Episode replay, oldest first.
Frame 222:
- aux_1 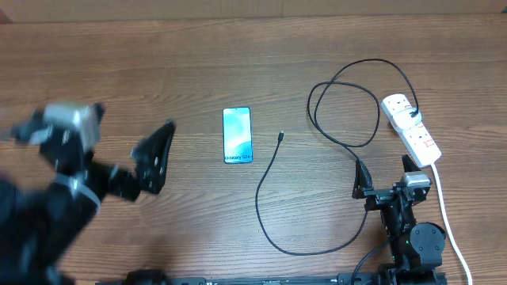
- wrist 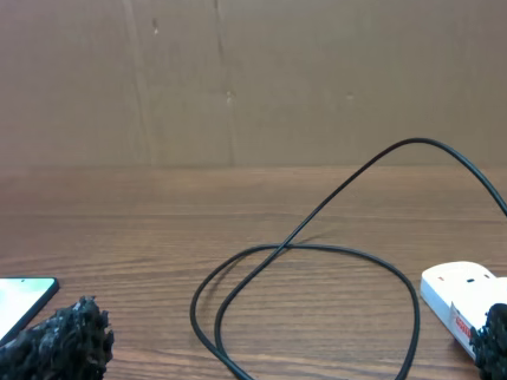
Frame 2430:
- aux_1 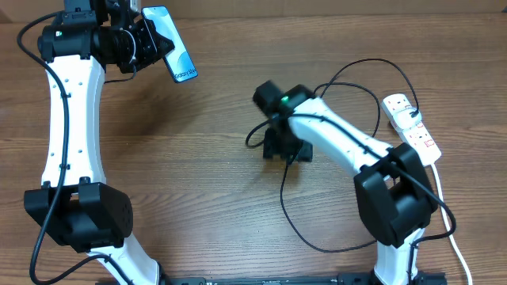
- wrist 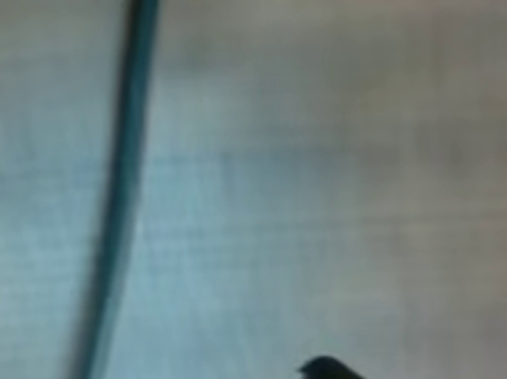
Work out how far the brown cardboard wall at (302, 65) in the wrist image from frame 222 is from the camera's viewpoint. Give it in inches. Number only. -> 22.3
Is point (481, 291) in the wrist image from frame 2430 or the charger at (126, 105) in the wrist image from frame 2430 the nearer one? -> charger at (126, 105) in the wrist image from frame 2430
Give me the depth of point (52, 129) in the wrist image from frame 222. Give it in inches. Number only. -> 27.9
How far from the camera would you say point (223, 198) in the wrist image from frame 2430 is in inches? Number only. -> 5.6
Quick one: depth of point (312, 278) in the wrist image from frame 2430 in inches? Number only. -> 6.1
